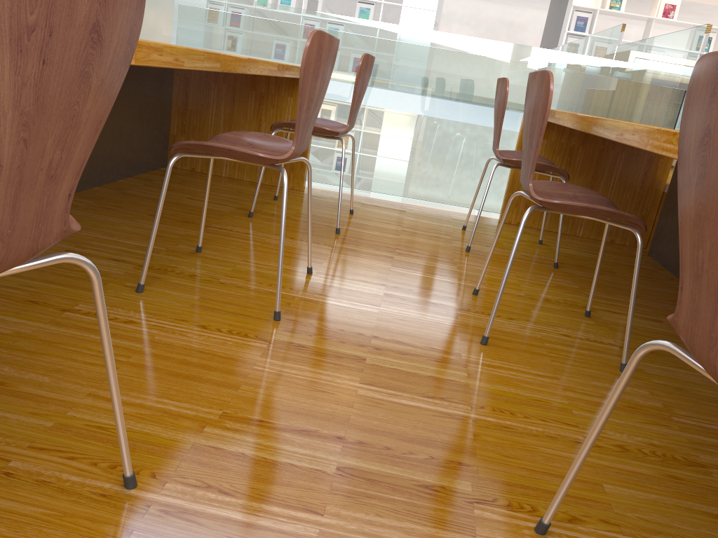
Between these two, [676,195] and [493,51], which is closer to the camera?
[676,195]

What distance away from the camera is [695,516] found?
1045 mm

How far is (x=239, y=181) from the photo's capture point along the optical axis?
319 centimetres

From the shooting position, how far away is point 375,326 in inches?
63.7

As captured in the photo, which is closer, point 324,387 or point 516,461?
point 516,461

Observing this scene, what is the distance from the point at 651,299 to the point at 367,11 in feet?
23.9

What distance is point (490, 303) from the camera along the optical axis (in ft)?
6.39

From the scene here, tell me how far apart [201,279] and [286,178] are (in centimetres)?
43

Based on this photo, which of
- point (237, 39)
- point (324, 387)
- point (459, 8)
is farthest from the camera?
point (459, 8)

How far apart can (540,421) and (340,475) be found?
0.49 meters

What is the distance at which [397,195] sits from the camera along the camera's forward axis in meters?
3.31

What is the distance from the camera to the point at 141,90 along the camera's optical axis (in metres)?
2.80

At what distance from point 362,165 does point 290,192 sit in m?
0.42

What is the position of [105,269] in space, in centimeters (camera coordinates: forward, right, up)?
(169, -69, 0)

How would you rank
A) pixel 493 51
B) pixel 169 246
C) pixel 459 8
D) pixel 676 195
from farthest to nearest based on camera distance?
pixel 459 8 > pixel 493 51 > pixel 676 195 > pixel 169 246

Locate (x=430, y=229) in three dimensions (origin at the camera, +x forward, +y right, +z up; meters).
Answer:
(2.83, 0.33, 0.18)

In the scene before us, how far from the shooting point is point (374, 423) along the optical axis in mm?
1161

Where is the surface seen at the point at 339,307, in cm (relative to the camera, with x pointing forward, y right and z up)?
(171, -5, -10)

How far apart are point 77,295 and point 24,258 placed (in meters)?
0.95

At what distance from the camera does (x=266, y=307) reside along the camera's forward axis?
5.31ft

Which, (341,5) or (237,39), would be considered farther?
(341,5)

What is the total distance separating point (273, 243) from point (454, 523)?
1.43 m

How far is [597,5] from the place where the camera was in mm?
8221
